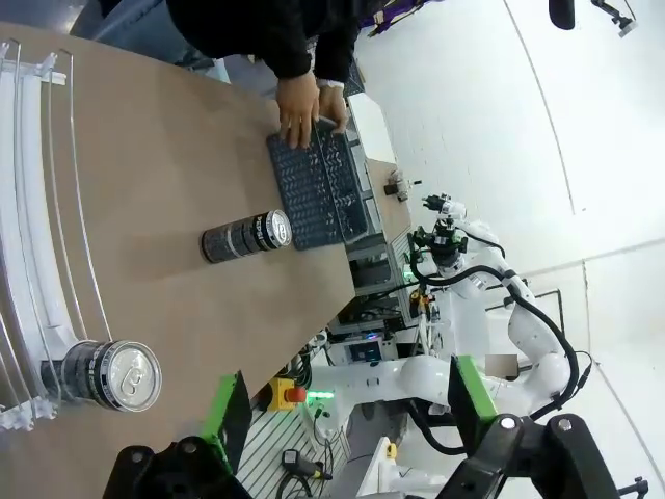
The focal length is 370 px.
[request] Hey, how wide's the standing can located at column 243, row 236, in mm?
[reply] roughly 53 millimetres
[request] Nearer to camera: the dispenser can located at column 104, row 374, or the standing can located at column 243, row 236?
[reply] the dispenser can
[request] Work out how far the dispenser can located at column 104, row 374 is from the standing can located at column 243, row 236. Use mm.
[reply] roughly 335 millimetres
